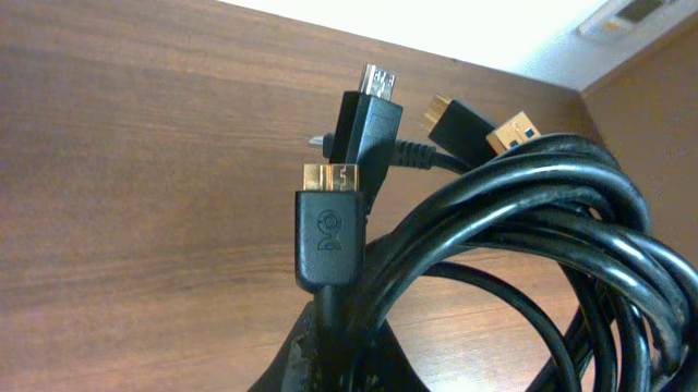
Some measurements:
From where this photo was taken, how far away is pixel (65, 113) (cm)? 37 centimeters.
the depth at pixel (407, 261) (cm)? 8 centimeters.
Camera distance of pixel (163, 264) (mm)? 351 millimeters.
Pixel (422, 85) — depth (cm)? 65 centimeters.
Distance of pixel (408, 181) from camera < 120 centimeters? Yes.
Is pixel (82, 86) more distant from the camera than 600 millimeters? No.
